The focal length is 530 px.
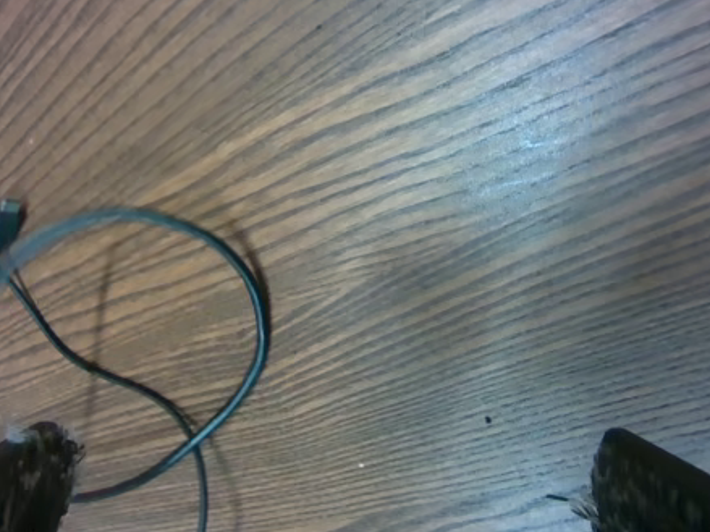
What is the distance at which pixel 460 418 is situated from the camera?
19.5cm

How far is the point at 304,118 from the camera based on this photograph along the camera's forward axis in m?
0.20

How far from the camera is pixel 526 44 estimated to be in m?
0.16

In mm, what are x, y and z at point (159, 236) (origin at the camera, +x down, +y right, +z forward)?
(-13, -89, 234)

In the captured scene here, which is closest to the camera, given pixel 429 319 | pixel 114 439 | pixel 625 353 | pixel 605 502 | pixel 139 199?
pixel 605 502

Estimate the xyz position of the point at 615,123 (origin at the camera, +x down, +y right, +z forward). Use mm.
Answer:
(-43, 79, 160)

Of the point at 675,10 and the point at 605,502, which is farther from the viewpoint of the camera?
the point at 675,10

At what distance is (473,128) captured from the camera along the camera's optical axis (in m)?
0.17

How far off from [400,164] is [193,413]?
0.15 metres

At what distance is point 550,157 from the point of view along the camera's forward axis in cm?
16.8

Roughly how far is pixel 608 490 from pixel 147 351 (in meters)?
0.21

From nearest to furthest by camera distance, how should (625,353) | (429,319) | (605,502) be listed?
(605,502) < (625,353) < (429,319)

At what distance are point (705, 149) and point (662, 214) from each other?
0.02 m

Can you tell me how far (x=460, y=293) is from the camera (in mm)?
187

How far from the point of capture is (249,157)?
209mm

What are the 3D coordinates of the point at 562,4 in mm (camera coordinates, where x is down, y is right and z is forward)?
(-79, 63, 159)

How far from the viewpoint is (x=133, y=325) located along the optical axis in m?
0.25

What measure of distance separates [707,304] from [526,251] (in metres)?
0.05

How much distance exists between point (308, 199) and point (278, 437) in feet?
0.34

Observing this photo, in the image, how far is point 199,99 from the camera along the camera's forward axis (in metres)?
0.21

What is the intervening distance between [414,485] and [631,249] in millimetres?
119

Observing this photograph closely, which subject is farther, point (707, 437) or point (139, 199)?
point (139, 199)

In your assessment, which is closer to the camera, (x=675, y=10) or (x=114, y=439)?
(x=675, y=10)
